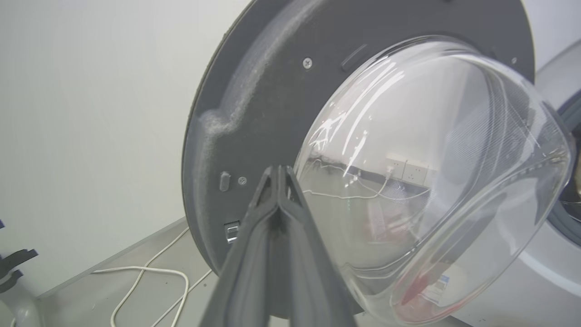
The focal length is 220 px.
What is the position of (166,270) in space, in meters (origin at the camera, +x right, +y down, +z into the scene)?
(-0.410, 0.378, 0.734)

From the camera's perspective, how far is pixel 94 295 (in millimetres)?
665

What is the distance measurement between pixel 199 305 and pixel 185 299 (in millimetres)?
49

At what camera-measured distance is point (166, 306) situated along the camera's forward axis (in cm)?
62.2

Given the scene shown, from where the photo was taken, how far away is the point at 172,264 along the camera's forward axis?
29.77 inches

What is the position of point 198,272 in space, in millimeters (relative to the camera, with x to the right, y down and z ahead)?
(-297, 376, 723)

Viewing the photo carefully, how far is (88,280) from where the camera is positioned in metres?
0.716

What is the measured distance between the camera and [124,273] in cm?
74.1

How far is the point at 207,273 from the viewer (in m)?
0.720

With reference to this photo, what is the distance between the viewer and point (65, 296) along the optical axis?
662mm

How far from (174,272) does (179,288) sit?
0.070 meters

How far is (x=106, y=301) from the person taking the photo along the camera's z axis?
0.646 metres

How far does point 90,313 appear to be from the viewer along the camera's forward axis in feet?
2.014

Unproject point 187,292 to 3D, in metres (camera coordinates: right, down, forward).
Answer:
(-0.304, 0.406, 0.657)
